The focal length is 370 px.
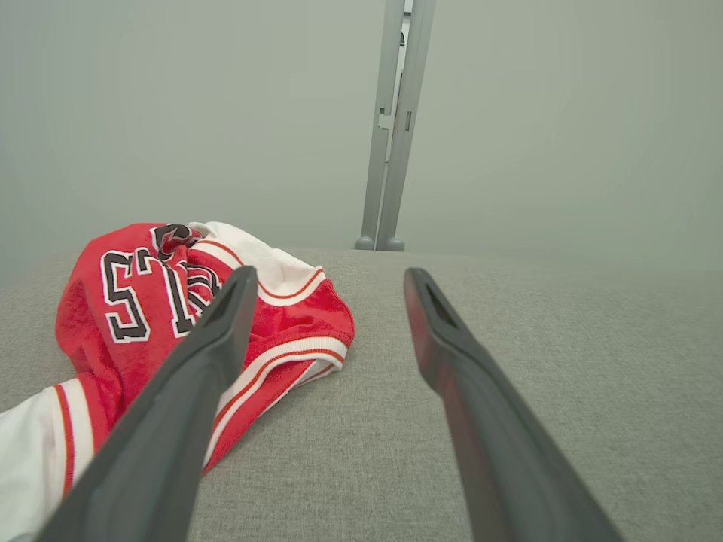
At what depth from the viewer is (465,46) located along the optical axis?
648mm

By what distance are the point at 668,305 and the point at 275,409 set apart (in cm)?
43.5

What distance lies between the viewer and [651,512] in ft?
0.720

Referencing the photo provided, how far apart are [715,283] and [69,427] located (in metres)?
0.692

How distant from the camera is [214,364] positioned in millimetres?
73

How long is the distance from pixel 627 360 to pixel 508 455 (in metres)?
0.335

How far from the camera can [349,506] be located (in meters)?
0.200

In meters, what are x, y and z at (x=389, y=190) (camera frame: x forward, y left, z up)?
(0.769, -0.057, 0.167)

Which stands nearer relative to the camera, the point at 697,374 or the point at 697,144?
the point at 697,374

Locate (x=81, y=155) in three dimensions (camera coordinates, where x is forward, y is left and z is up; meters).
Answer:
(0.638, 0.539, 0.224)

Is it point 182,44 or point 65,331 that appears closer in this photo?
point 65,331

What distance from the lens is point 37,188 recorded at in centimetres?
65.3

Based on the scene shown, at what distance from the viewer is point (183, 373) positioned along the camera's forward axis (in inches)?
2.64

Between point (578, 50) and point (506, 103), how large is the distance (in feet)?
0.479

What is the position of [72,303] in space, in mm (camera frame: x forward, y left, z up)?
(218, 188, -22)

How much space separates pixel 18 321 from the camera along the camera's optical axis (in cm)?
28.9

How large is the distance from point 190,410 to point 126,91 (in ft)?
2.451

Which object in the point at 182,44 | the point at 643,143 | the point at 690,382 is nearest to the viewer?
the point at 690,382

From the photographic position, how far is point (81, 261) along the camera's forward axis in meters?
0.234

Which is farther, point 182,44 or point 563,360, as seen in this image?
point 182,44

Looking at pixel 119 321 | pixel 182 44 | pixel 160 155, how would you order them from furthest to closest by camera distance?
pixel 160 155, pixel 182 44, pixel 119 321

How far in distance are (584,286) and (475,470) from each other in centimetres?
44.8

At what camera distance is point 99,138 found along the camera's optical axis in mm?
629
